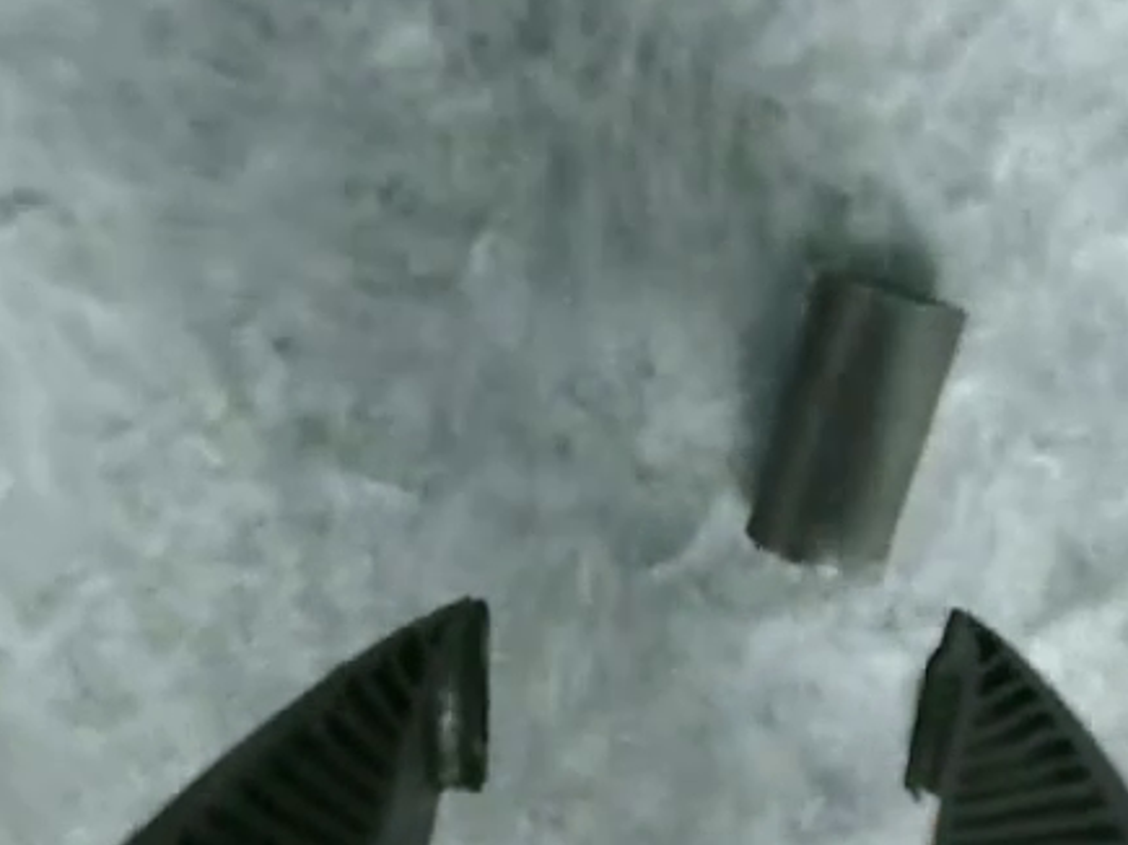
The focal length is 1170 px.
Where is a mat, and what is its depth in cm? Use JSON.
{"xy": [190, 265], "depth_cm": 15.1}
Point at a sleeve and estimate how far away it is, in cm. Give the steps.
Position in the image: (854, 421)
Opposite edges: (811, 561), (893, 283)
Span in pixels = √((893 − 811)² + (561 − 283)²) = 290 px
True span ≈ 3.4 cm
Distance from the camera = focal length × true span ÷ span in pixels = 1170 × 3.4 ÷ 290 = 13.7 cm
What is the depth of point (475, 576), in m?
0.156
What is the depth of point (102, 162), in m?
0.149
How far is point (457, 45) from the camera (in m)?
0.143
